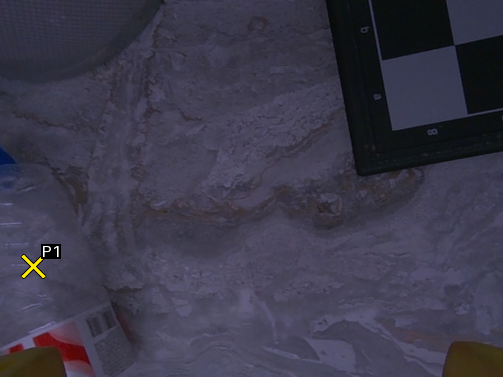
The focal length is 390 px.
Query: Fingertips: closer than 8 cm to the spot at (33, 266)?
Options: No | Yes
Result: No
